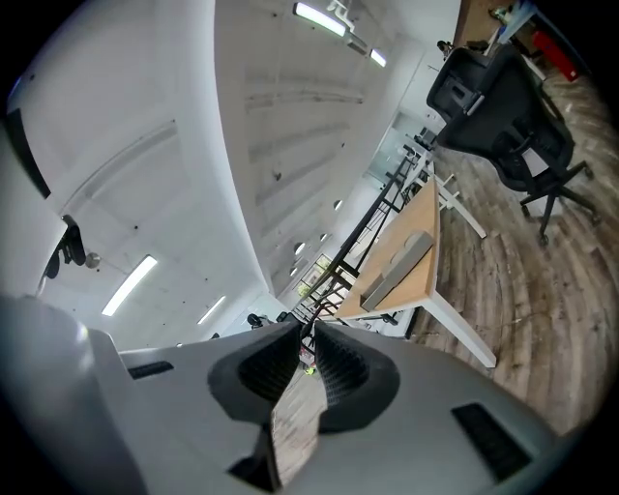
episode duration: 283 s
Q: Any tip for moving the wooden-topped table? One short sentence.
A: Clear off whatever is on top first, then lift it by the frame with two people.
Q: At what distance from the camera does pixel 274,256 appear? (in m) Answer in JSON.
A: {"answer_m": 6.85}
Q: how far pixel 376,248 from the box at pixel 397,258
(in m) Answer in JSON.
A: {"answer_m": 0.82}
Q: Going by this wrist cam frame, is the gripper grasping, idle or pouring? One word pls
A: Idle
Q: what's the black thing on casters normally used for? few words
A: sitting at a desk
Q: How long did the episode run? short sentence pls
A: The episode ran for 283 s.
